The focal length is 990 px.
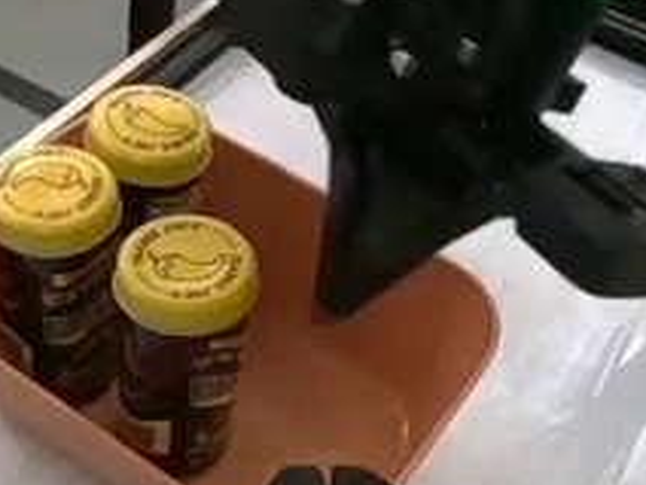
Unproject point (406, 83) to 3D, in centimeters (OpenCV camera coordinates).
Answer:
(2.2, -4.2, 27.7)

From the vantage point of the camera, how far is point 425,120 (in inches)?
11.36

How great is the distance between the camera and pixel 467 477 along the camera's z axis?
430 millimetres

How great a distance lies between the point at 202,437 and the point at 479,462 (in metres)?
0.132

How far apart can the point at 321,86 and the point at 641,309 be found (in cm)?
31.9

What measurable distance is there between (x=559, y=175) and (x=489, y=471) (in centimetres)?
21.6

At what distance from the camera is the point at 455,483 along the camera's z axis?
1.402ft

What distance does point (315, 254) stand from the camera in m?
0.442

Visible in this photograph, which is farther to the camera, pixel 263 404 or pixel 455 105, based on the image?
pixel 263 404

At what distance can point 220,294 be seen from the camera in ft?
1.089

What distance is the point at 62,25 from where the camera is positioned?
2079 millimetres

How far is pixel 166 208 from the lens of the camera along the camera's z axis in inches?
15.41

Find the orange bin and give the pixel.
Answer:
(449, 321)

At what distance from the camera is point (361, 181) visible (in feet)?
1.029

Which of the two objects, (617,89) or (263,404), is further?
(617,89)

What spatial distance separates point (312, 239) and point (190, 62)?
20.8 centimetres

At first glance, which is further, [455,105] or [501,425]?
[501,425]

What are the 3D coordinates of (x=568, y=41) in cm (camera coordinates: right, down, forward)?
(6.5, -5.3, 27.7)
